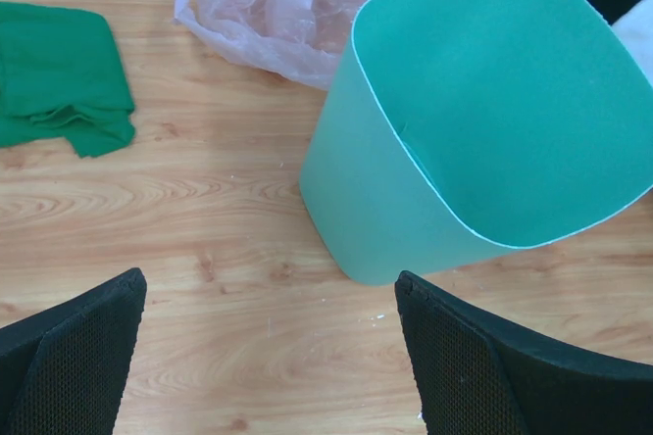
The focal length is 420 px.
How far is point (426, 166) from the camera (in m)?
0.552
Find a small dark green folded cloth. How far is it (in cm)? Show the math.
Location: (46, 75)
Endpoints: (45, 138), (57, 7)
Size in the image = sqrt((57 - 45)^2 + (138 - 7)^2) = 132 px
Actual size: about 16.0 cm
Depth = focal length * actual size / size in the image = 420 * 16.0 / 132 = 50.9 cm
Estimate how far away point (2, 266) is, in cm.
45.2
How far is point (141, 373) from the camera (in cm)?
44.1
